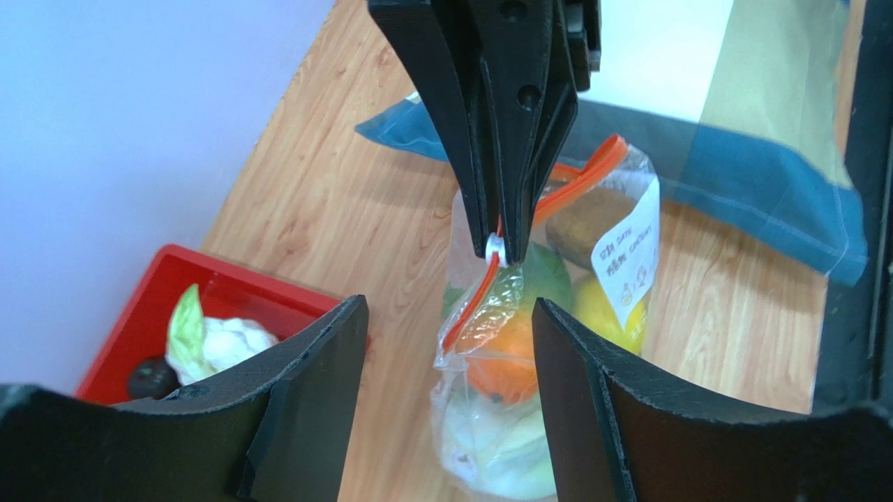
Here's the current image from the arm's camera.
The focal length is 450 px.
Which side would I find the fruit at 594,311 on relative to my fingers, left or right?
Options: left | right
right
Are you pointing at the white label at 624,253 closely enough that the miss is under 5 cm?
Options: No | Yes
No
Please report the distance between the fingertips and the bag at 587,269.
Options: 11.1 cm | 5.4 cm
11.1 cm
what's the forward distance to the fruit at 594,311 from the fingertips along the gripper's pointing direction
Options: 8.4 cm | 3.1 cm | 1.9 cm | 5.1 cm
5.1 cm
How far should the end effector advance along its axis to be level with the white label at 624,253?
Options: 16.0 cm | 1.9 cm | 3.8 cm | 7.8 cm
7.8 cm
